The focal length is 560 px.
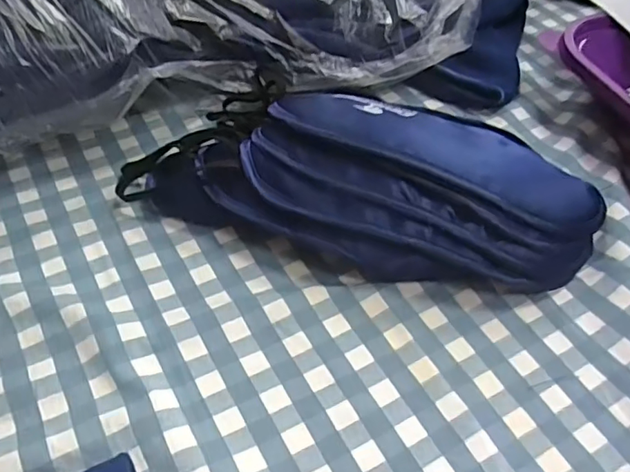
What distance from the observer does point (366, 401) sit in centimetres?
22.6

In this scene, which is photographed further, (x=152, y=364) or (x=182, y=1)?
(x=182, y=1)

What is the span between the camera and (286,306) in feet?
0.827

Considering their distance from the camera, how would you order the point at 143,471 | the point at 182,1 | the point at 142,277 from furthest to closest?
the point at 182,1 → the point at 142,277 → the point at 143,471

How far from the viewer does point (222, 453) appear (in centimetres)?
21.0

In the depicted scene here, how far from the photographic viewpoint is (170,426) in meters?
0.214

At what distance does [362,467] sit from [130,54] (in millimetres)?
222

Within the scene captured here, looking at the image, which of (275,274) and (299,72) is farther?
(299,72)

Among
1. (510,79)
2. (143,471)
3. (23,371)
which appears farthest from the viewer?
(510,79)

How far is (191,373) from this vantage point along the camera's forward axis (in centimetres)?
23.2

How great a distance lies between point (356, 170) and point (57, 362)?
0.500 ft

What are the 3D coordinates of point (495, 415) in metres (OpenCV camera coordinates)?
(0.072, 0.072, 0.223)

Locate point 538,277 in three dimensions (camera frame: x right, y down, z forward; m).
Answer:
(0.100, 0.019, 0.249)

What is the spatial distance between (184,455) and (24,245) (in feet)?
0.461

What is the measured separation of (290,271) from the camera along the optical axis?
267 mm

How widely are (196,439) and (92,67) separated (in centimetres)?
18.6

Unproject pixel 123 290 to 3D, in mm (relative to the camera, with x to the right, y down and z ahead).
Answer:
(-89, 26, 260)

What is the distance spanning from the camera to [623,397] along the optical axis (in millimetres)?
227

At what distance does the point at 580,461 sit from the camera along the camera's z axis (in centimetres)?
21.1

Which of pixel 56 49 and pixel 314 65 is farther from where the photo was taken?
pixel 314 65

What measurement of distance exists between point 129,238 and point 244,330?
0.266 feet

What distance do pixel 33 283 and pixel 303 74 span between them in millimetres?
190

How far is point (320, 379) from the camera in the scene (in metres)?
0.232
